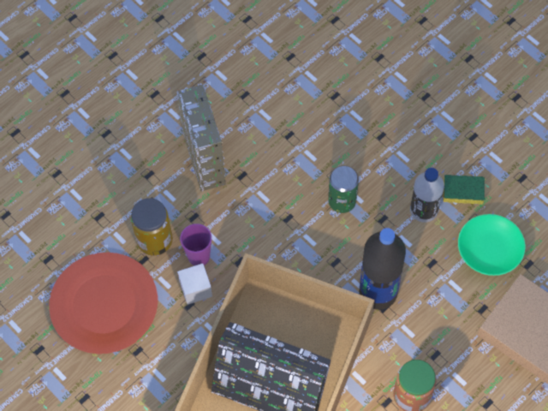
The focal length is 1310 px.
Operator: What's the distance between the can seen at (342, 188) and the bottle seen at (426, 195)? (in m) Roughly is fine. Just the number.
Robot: 0.2
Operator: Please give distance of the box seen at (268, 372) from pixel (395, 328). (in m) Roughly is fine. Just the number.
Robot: 0.3
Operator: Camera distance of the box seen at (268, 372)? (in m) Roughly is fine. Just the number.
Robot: 2.7
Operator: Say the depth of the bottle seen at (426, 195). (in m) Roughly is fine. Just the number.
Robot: 2.9
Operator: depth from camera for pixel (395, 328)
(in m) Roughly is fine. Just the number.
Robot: 2.9
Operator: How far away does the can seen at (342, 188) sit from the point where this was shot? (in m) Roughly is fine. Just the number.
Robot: 2.9
